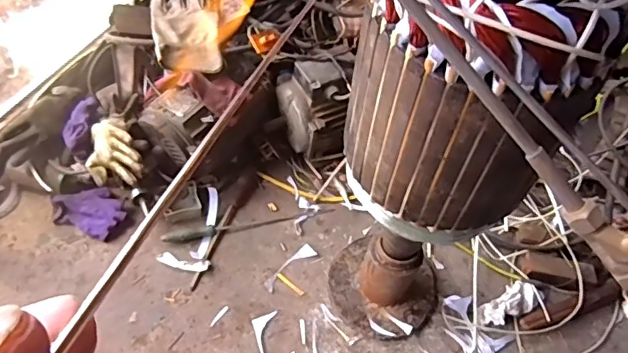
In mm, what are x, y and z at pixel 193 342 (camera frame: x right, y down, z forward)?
(-207, 286, 890)

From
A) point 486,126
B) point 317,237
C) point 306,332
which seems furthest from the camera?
point 317,237

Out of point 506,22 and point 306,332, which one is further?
point 306,332

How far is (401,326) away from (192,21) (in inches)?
27.26

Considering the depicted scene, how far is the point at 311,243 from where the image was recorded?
1.03 meters

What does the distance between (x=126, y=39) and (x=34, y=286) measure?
483 mm

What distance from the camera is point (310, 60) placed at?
101.5 cm

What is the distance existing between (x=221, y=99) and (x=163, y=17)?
8.08 inches

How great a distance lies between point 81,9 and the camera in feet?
4.29

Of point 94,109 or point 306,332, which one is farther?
point 94,109

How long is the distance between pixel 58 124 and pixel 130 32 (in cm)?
23.7

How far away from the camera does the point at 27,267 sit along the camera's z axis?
933 mm

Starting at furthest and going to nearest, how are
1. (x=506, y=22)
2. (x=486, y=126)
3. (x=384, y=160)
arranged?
(x=384, y=160)
(x=486, y=126)
(x=506, y=22)

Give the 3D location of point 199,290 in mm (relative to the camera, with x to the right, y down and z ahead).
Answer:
(-210, 209, 944)

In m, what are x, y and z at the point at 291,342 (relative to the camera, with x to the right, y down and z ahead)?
(-0.040, 0.291, 0.905)

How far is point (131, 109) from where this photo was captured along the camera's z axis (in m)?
0.98

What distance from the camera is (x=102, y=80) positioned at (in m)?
1.08

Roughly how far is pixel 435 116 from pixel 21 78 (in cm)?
97.1

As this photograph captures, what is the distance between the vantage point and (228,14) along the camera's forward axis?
1072 millimetres

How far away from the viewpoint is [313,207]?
3.507 feet

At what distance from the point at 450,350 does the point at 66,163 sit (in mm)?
811

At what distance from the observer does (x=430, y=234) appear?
600mm

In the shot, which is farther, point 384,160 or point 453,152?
point 384,160
